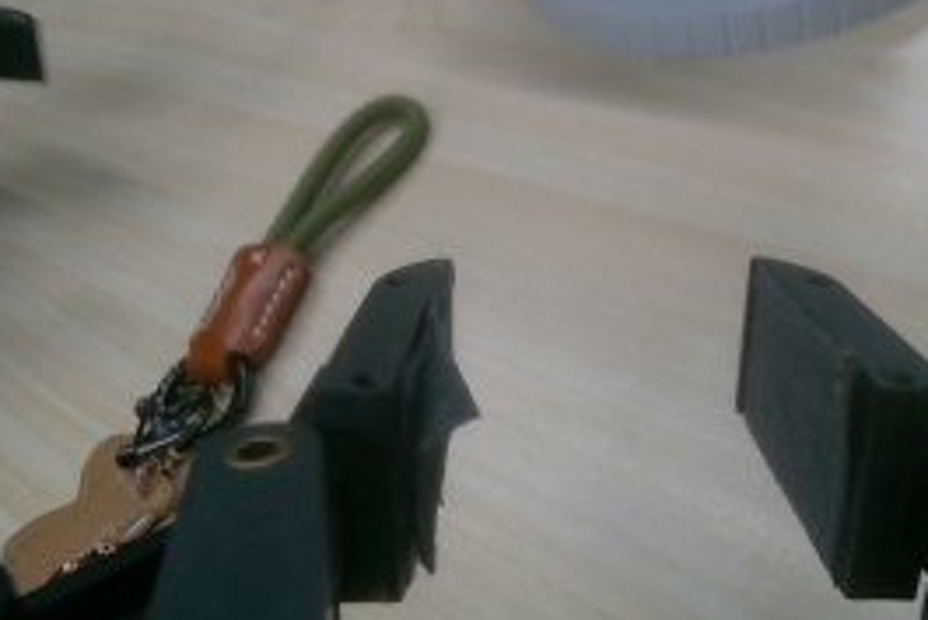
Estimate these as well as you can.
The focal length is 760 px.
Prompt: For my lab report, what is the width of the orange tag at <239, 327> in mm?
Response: Approximately 20 mm.

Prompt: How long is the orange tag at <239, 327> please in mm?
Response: Approximately 42 mm.

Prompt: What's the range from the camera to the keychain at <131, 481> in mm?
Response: Approximately 186 mm.

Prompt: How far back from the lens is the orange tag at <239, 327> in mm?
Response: Approximately 203 mm.

